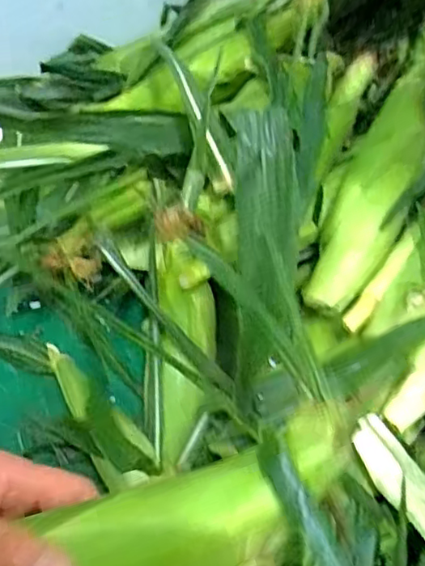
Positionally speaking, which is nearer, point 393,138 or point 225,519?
point 225,519

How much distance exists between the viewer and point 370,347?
19.47 inches

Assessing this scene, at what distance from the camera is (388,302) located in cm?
49.9

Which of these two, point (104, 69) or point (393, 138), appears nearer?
point (393, 138)

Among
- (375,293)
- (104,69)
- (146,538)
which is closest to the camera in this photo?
(146,538)

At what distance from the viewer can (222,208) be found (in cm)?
43.8

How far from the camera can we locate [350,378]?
0.502 meters

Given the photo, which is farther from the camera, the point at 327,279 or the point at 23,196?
the point at 23,196

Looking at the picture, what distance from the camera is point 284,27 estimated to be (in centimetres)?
52.6

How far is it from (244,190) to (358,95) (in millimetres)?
245

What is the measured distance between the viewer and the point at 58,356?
0.536 m

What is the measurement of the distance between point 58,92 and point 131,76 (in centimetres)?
8.6

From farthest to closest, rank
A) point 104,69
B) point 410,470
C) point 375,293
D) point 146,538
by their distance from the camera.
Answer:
1. point 104,69
2. point 375,293
3. point 410,470
4. point 146,538

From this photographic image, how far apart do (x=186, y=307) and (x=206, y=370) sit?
5.9cm

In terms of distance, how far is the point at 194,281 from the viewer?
0.502 m

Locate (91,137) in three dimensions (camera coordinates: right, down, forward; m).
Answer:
(-0.092, -0.111, 0.473)

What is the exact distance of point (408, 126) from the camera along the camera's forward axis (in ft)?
1.723

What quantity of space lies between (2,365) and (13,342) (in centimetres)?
2.8

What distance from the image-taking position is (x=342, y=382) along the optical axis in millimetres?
503

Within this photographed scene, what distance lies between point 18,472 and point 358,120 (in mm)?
465

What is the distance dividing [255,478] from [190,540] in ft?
0.119

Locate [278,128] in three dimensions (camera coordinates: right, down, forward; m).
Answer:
(0.044, -0.104, 0.422)

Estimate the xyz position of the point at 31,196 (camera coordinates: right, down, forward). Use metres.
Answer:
(-0.169, -0.081, 0.578)
